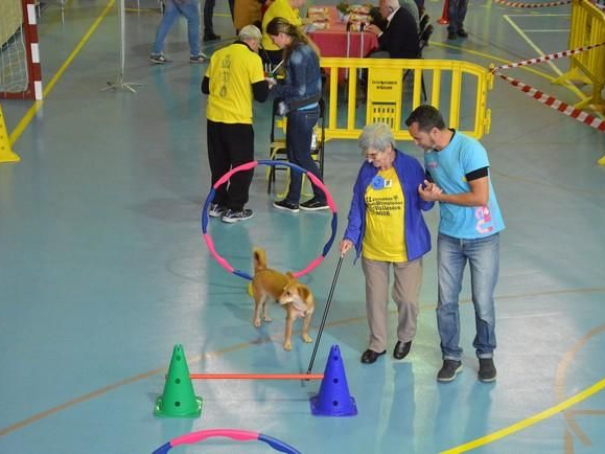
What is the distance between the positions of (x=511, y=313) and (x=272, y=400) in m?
2.52

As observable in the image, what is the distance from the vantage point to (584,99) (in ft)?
52.5

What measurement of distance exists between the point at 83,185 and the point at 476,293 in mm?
6059

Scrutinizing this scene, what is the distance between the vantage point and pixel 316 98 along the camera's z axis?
1084 centimetres

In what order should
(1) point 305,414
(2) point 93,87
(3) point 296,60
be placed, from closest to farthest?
(1) point 305,414
(3) point 296,60
(2) point 93,87

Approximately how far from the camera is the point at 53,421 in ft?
23.4

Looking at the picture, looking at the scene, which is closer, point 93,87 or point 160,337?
point 160,337

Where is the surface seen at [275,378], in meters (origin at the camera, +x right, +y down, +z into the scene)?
(-0.20, 1.12, 7.63)

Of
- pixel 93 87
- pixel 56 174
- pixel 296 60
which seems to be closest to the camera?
pixel 296 60

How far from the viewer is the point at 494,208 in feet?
24.1

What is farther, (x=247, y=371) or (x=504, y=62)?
(x=504, y=62)

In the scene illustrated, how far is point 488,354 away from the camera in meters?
7.79

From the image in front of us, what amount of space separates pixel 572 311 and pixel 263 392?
3013mm

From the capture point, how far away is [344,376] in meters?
7.27

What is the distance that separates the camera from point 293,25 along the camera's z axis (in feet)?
34.2

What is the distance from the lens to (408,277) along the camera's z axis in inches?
309

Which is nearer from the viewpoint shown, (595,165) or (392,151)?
(392,151)

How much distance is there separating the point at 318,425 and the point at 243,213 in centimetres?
425

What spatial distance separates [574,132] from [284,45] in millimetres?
5711

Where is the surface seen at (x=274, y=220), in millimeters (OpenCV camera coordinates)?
(-306, -74, 11105)

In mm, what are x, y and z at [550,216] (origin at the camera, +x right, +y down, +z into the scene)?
(2727, -121, 11246)

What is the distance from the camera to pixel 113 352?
813cm

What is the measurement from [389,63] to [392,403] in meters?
7.36
